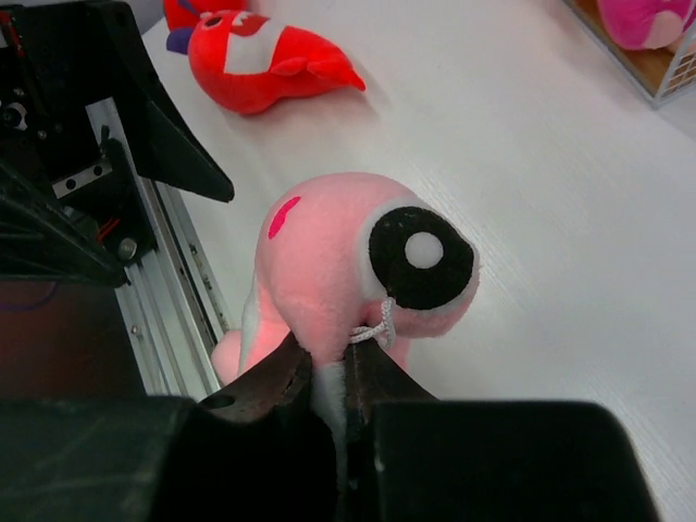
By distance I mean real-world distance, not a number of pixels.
From the spot at pixel [177, 66] to the spot at pixel [177, 332] it is 0.382 meters.
In the comparison between the spot at pixel [562, 116] and the spot at pixel [177, 332], the closer to the camera is the spot at pixel [562, 116].
Relative to the camera, the spot at pixel [649, 76] sits at a depth of 0.367 meters.
The distance from the spot at pixel [649, 76] to the spot at pixel [669, 212] is 0.122 meters.
The segment joining the spot at pixel [562, 116] and the spot at pixel [396, 150] has a length of 0.160 meters.
